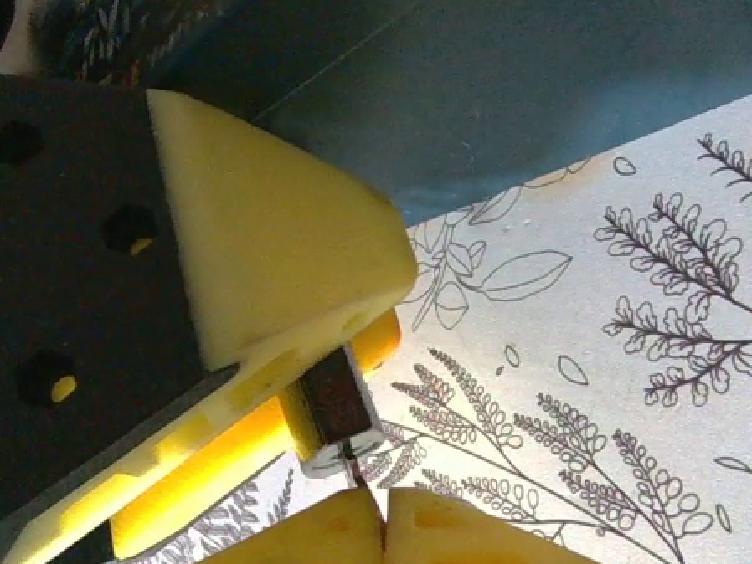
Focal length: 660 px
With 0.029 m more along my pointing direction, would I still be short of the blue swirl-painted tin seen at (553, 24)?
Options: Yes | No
No
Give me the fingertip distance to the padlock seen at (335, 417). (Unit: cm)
1.7 cm
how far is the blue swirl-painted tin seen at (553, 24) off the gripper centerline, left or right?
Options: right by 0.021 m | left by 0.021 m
right by 0.021 m
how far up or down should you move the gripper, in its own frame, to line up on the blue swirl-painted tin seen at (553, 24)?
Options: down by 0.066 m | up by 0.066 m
up by 0.066 m
